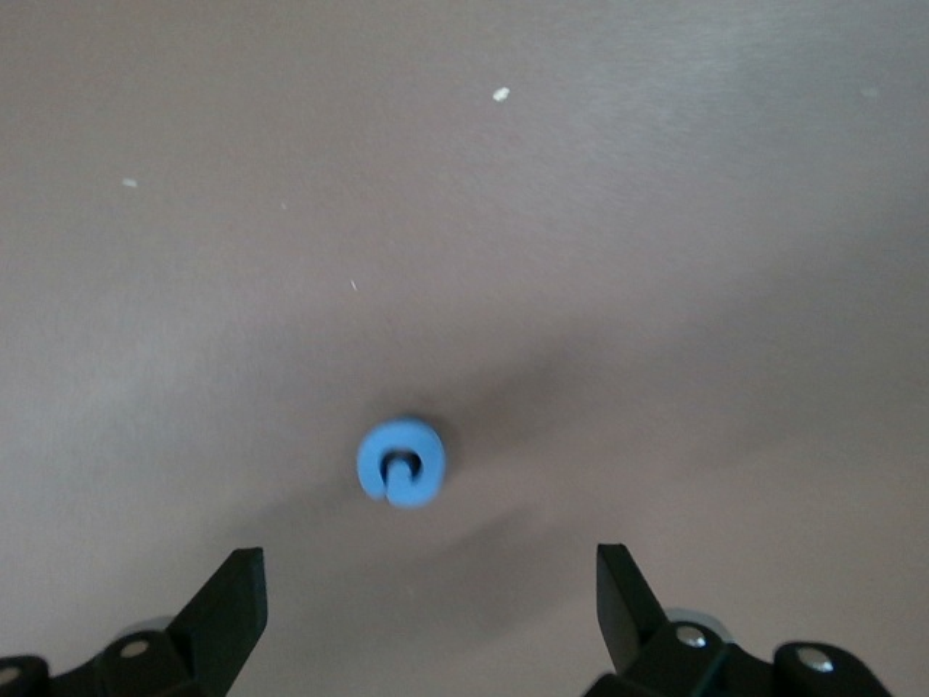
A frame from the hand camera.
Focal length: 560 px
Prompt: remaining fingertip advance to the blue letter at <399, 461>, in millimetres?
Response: 41

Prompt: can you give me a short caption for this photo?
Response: small curled piece between gripper fingers

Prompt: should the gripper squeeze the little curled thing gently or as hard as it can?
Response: gently

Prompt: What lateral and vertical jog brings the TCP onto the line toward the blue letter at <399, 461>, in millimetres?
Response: left 13, then up 15

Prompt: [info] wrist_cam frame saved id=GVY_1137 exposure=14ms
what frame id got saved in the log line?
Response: the saved frame id is GVY_1137.

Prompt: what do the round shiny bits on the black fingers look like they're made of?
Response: metal, like screw heads

